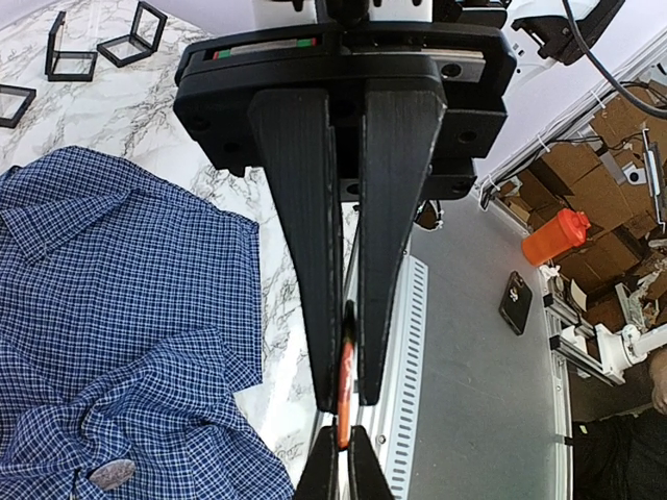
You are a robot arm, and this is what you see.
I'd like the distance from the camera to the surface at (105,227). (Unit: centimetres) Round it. 30 cm.
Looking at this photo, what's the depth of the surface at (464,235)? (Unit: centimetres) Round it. 65 cm.
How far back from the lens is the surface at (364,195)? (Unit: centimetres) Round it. 8 cm.
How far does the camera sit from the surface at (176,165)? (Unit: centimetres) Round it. 39 cm.
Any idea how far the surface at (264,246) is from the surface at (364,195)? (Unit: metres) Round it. 0.34 m.
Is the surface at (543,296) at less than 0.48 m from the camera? No.
